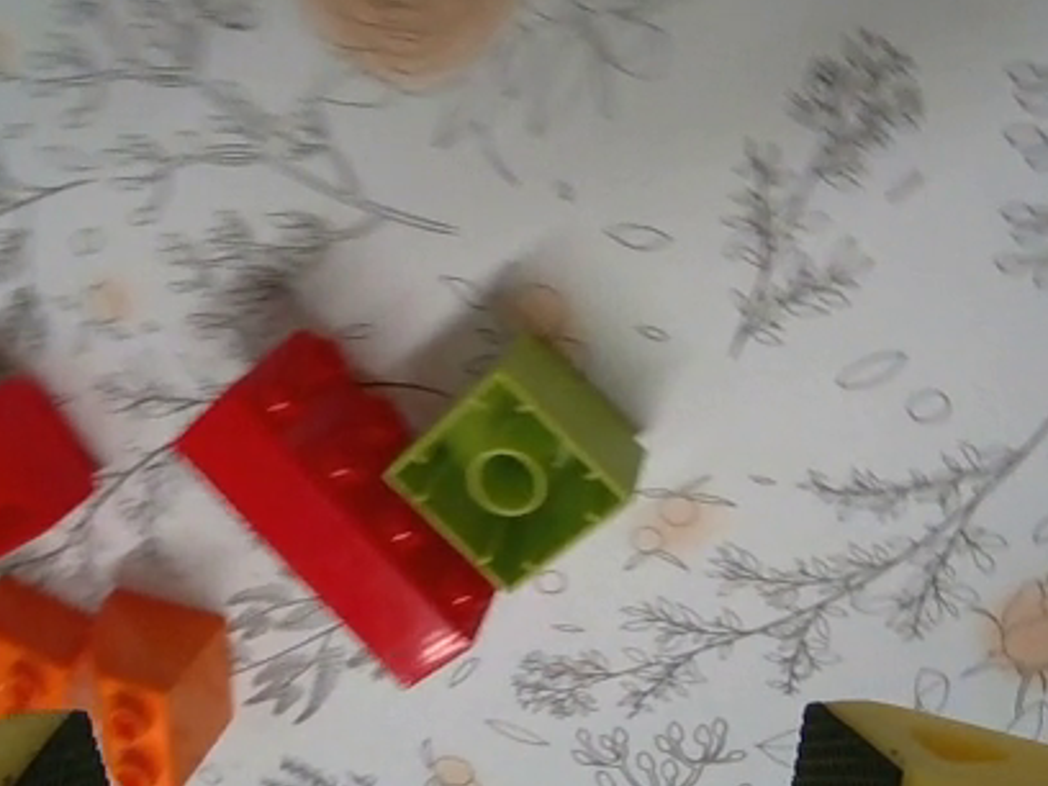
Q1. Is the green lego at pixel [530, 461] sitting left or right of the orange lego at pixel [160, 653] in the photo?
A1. right

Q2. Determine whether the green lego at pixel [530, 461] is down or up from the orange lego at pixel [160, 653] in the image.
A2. up

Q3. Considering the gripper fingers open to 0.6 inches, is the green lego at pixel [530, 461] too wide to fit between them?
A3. yep

